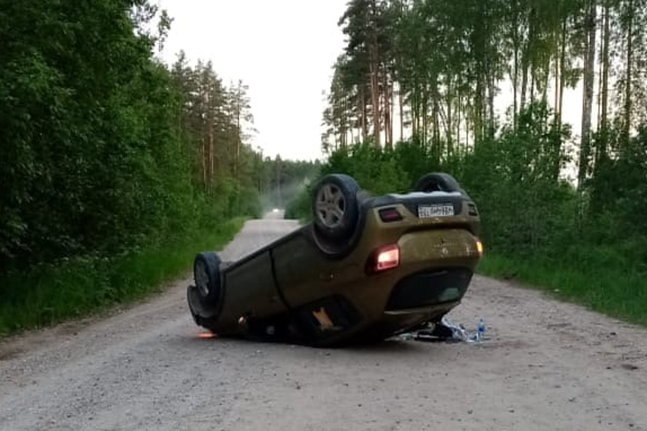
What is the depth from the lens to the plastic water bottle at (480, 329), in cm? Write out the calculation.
Edge pixels: (482, 318), (479, 341)
Real size across the line of sight ≈ 29.2 cm
Size in pixels = √((482 - 479)² + (341 - 318)²) = 23 px
Focal length ≈ 710 px
Depth = focal length × real size / size in pixels = 710 × 29.2 / 23 = 901.4 cm
